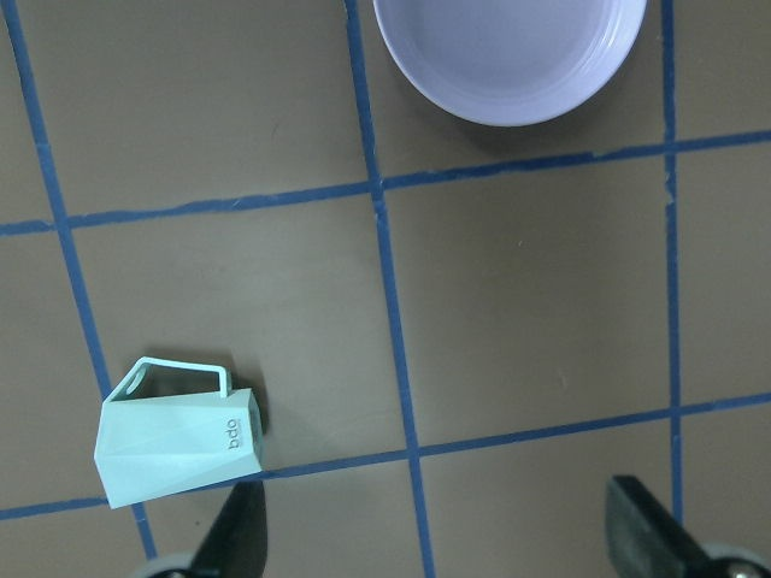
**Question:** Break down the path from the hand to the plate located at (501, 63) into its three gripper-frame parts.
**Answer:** 6.5 centimeters right, 19.0 centimeters up and 25.6 centimeters forward in the gripper frame.

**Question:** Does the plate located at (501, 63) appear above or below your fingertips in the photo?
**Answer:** The plate located at (501, 63) appears above the fingertips in the photo.

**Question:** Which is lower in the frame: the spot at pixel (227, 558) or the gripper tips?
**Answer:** The spot at pixel (227, 558) is lower in the frame.

